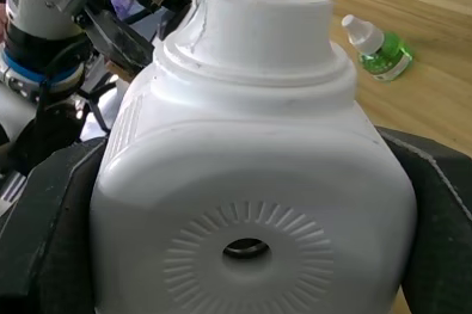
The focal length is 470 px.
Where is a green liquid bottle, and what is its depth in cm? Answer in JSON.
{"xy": [384, 53], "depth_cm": 43.1}
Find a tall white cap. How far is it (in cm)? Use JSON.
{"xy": [365, 35], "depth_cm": 42.6}
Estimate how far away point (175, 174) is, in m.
0.071
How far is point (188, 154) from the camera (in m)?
0.070
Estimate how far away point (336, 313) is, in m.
0.083
